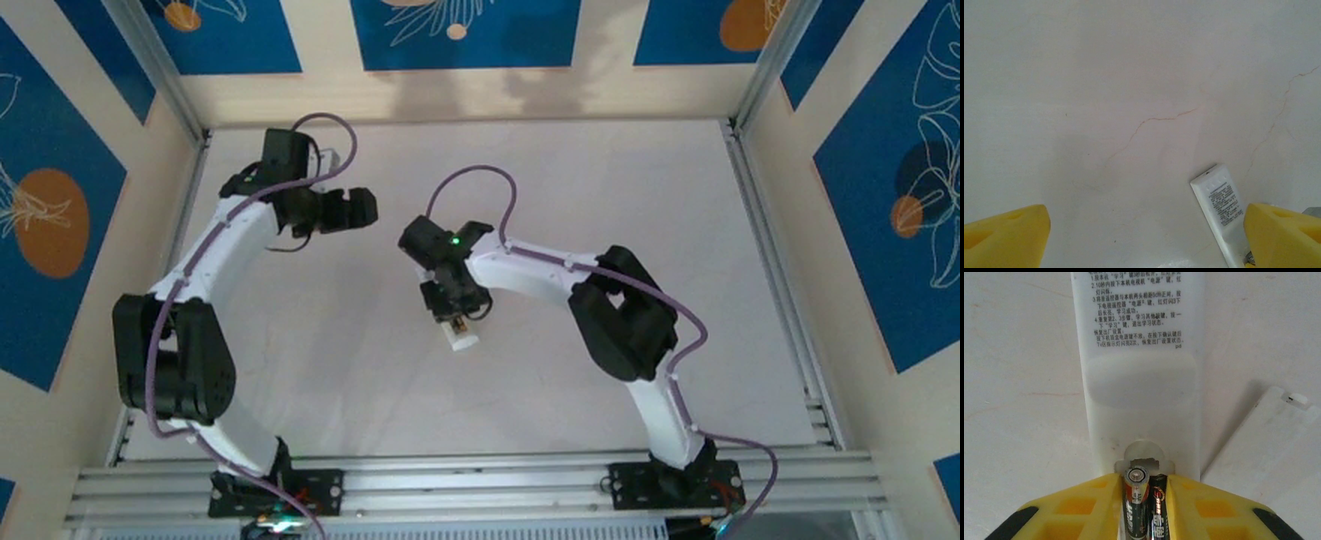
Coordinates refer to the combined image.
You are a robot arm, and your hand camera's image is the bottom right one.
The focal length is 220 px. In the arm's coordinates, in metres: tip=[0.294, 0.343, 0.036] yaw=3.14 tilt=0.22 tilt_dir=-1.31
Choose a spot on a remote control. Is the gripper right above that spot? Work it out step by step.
Remote control: pixel (1141, 384)
Spot straight below the gripper: (1144, 484)
Offset right in the picture ≈ -0.002 m
Offset up in the picture ≈ 0.043 m
Picture right, in the arm's axes = (cos(yaw), sin(yaw)) = (cos(3.14), sin(3.14)) = (-1.000, 0.002)
Picture up, in the arm's axes = (-sin(yaw), cos(yaw)) = (-0.002, -1.000)
Move = offset right · picture right + offset up · picture up = -0.002 · (-1.000, 0.002) + 0.043 · (-0.002, -1.000) = (0.002, -0.043) m
Goal = tip + move = (0.294, 0.343) + (0.002, -0.043) = (0.296, 0.300) m
Length of the move = √(0.002² + (-0.043)²) = 0.043 m
Lined up (within 0.02 m)? 0.043 ≥ 0.02, so no
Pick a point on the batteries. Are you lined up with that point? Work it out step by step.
Batteries: pixel (1145, 509)
Spot straight below the gripper: (1144, 484)
Offset right in the picture ≈ 0.000 m
Offset up in the picture ≈ -0.008 m
Picture right, in the arm's axes = (cos(yaw), sin(yaw)) = (cos(3.14), sin(3.14)) = (-1.000, 0.002)
Picture up, in the arm's axes = (-sin(yaw), cos(yaw)) = (-0.002, -1.000)
Move = offset right · picture right + offset up · picture up = 0.000 · (-1.000, 0.002) + (-0.008) · (-0.002, -1.000) = (0.000, 0.008) m
Goal = tip + move = (0.294, 0.343) + (0.000, 0.008) = (0.294, 0.351) m
Length of the move = √(0.000² + 0.008²) = 0.008 m
Lined up (within 0.02 m)? 0.008 < 0.02, so yes
